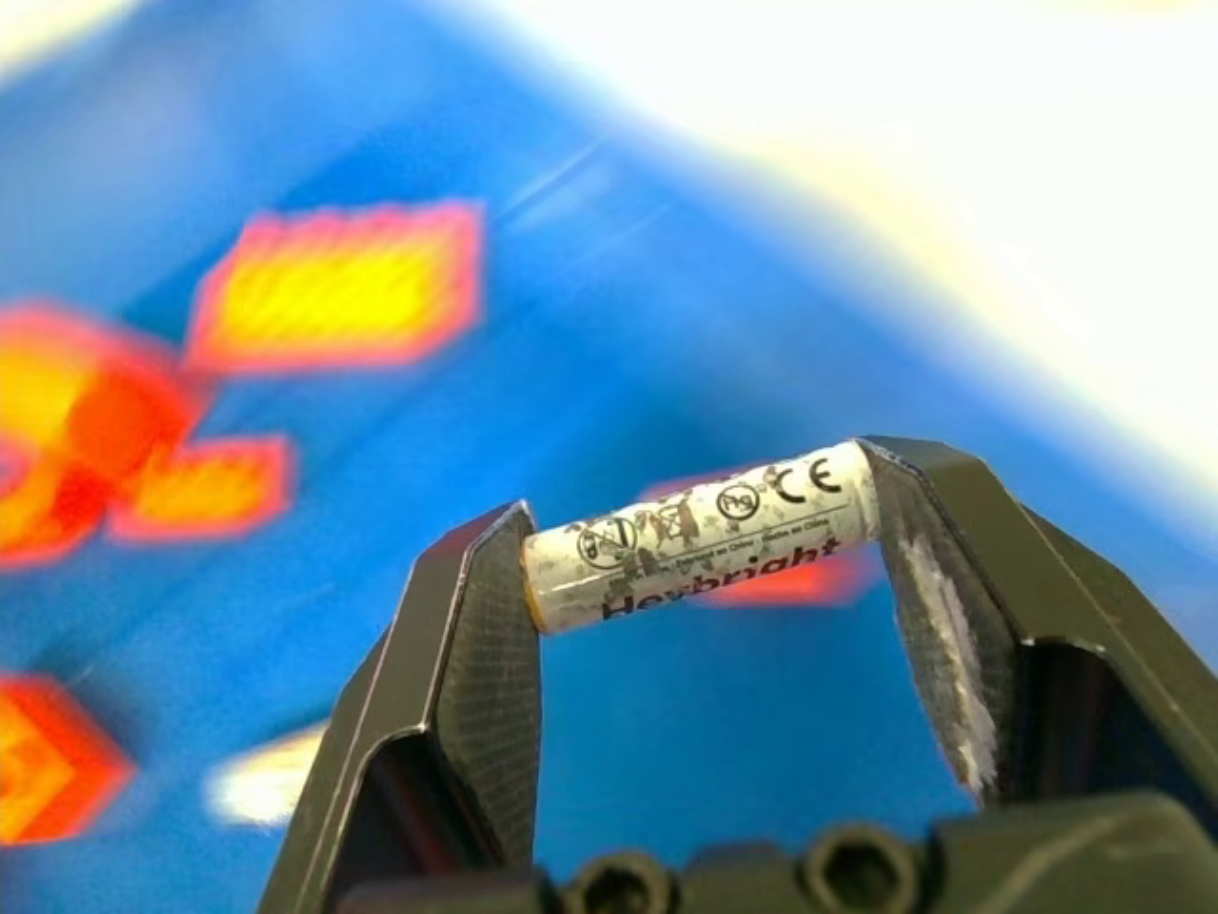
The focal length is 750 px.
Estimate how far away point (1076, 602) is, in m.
0.06
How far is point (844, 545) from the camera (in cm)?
9.4
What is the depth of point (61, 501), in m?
0.18
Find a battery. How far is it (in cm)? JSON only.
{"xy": [771, 518], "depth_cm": 9.3}
